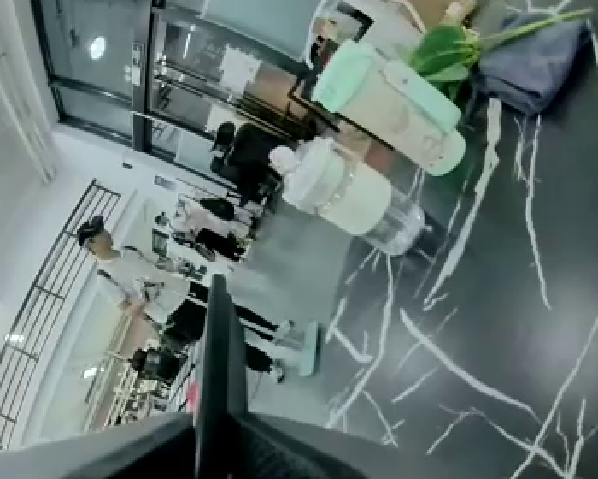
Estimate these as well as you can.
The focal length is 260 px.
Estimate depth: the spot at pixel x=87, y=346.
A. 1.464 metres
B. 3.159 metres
B.
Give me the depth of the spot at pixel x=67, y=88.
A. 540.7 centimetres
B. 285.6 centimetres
B.
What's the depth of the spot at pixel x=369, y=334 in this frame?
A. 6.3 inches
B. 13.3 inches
B.
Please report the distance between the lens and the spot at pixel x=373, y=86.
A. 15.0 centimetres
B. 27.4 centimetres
B.
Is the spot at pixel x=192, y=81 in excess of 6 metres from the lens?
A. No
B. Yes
A.
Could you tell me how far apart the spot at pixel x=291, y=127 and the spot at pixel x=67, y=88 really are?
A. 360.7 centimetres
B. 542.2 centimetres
A.
